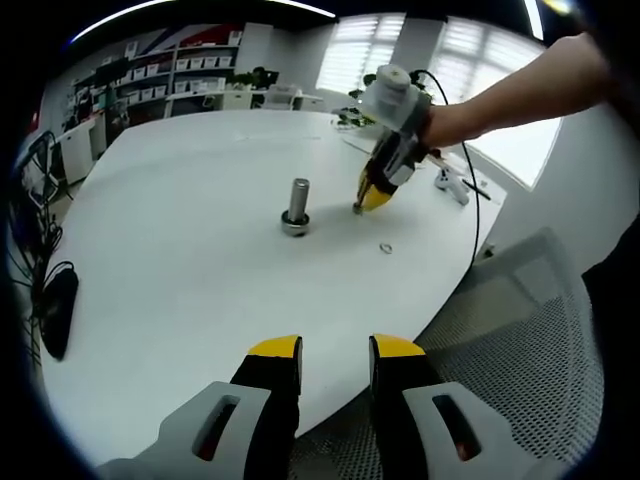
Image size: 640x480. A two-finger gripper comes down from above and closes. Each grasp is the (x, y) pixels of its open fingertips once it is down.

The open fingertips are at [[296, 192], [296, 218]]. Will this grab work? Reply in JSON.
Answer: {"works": true}

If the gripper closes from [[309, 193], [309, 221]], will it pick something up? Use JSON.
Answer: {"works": true}

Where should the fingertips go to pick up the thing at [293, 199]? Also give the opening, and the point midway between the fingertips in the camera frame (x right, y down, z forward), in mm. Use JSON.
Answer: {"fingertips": [[282, 203], [312, 206]], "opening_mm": 36, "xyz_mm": [-42, -46, 244]}

